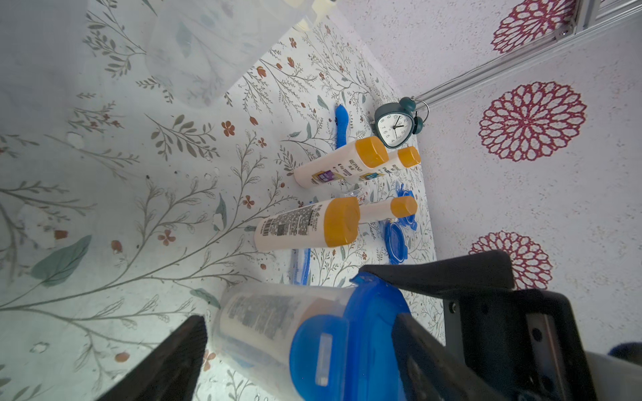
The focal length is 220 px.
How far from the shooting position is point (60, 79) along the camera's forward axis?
0.15m

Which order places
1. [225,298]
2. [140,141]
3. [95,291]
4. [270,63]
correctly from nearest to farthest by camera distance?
[95,291] < [140,141] < [225,298] < [270,63]

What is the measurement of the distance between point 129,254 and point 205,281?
6.1 centimetres

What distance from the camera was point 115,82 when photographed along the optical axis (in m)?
0.18

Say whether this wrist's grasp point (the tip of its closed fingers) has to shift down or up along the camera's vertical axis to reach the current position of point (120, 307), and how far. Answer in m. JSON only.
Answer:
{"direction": "down", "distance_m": 0.021}

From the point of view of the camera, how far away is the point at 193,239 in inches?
7.75

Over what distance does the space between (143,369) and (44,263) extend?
5.07 inches

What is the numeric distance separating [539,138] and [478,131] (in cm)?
13.7

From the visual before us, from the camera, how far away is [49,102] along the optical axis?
14.8cm

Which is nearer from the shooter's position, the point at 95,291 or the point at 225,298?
the point at 95,291

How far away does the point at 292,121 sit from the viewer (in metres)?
0.32

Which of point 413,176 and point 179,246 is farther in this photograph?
point 413,176

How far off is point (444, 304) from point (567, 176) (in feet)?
2.29

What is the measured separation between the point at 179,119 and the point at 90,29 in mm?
80

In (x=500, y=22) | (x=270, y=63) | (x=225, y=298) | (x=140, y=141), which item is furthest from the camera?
(x=500, y=22)

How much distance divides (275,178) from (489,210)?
693 mm

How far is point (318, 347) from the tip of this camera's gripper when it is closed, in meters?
0.02

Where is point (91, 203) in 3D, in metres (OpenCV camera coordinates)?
(-0.148, 0.003, 0.155)

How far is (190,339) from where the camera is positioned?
0.08 meters

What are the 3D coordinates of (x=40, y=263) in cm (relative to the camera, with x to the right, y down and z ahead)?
(-15.9, 3.6, 13.4)

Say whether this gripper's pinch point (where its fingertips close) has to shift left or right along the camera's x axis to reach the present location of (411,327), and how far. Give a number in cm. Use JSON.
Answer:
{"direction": "right", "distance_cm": 4.2}

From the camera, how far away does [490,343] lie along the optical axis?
0.12 metres

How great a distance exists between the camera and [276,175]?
276mm

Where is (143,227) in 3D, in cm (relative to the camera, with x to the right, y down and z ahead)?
(-12.5, 2.1, 17.3)

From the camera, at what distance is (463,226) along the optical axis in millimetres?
696

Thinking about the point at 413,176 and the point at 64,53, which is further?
the point at 413,176

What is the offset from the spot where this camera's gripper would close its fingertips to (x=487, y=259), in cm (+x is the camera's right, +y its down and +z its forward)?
(10.2, -1.9, 3.0)
